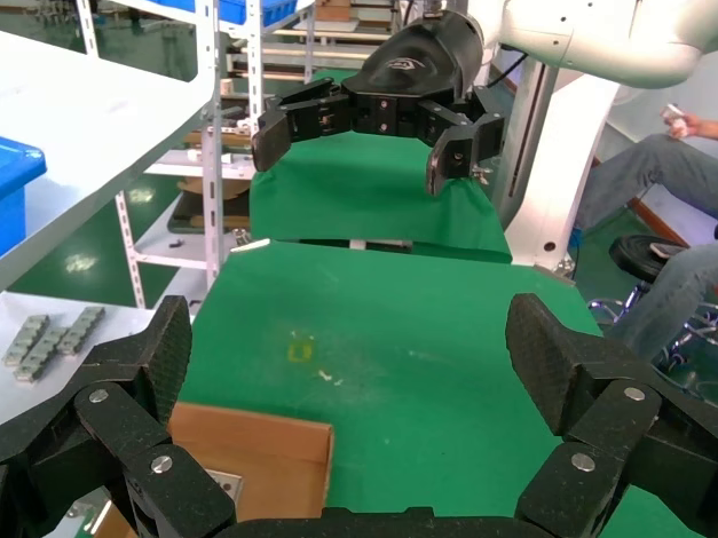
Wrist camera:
The surface at [162, 52] closer than the cardboard box at pixel [266, 449]? Answer in JSON.
=> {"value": false}
The surface at [321, 374] closer than the surface at [275, 429]? Answer in JSON.
=> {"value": false}
The surface at [253, 347] closer than the surface at [281, 69]? Answer in JSON.
=> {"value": true}
What distance separates the surface at [137, 113] from the camera? Report lengths in m. A rough figure will do. Answer in JSON.
=> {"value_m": 0.60}
In this picture, how far from the camera is the surface at [135, 96]? Report lengths in m. A rough figure will do. Answer in JSON.
=> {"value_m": 0.64}
